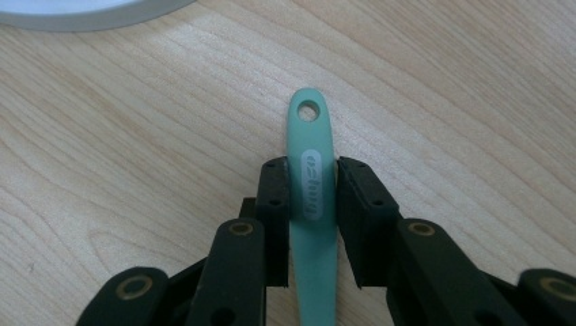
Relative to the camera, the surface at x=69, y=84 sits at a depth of 11.1 cm.
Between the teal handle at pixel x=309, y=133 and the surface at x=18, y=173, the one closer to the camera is the teal handle at pixel x=309, y=133.
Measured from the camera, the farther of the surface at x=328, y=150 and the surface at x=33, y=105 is the surface at x=33, y=105.
